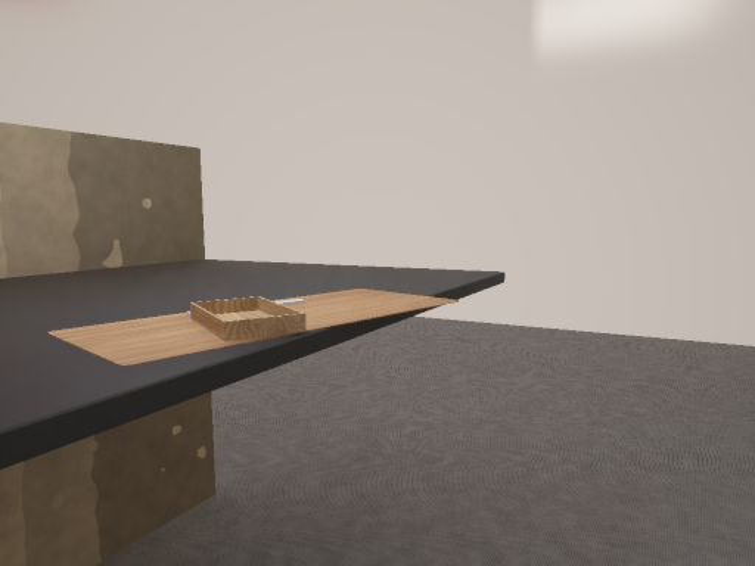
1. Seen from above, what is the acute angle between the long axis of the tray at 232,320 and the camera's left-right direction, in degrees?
59
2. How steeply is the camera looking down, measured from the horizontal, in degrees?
7
